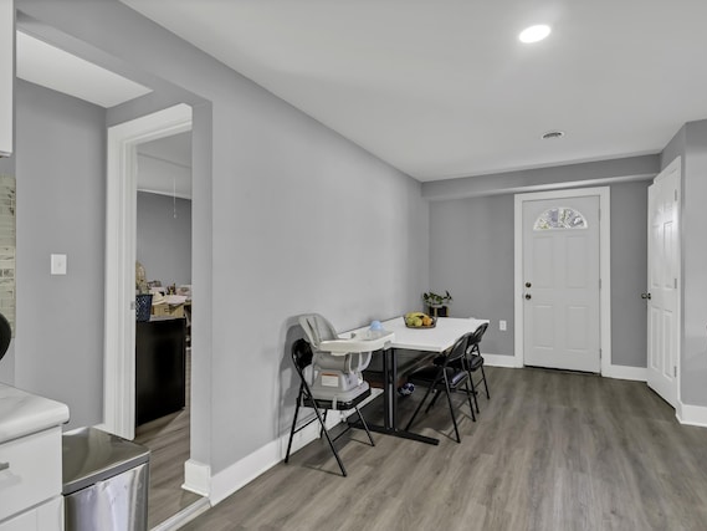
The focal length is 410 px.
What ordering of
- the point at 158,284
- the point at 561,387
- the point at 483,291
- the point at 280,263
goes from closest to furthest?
the point at 280,263
the point at 561,387
the point at 483,291
the point at 158,284

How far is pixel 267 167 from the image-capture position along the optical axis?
8.50 feet

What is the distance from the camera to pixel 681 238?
10.8ft

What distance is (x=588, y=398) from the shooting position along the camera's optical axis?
3.83 metres

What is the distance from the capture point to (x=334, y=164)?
3369mm

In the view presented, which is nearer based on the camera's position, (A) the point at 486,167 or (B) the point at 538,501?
(B) the point at 538,501

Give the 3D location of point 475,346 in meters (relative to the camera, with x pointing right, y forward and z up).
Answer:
(1.16, 3.91, -0.77)

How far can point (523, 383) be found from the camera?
4.33 m

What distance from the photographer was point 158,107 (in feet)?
8.63

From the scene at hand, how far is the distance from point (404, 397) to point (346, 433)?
995 millimetres

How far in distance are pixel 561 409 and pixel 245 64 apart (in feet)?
11.7

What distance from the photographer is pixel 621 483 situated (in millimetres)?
2320

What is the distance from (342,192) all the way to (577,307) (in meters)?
3.15

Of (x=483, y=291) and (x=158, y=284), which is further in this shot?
(x=158, y=284)

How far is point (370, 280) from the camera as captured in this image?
394 centimetres

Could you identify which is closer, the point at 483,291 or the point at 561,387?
the point at 561,387

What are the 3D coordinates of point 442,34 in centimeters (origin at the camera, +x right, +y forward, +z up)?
(44, 201, 113)

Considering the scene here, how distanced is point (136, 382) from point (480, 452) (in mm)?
2519

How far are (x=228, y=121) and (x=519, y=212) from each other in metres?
3.84

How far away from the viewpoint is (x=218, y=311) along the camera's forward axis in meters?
2.21

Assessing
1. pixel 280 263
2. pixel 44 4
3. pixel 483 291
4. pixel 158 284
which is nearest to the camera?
pixel 44 4

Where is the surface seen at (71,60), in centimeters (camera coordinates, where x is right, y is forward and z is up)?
(-153, 224, 111)

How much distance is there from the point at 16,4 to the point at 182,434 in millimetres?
2648
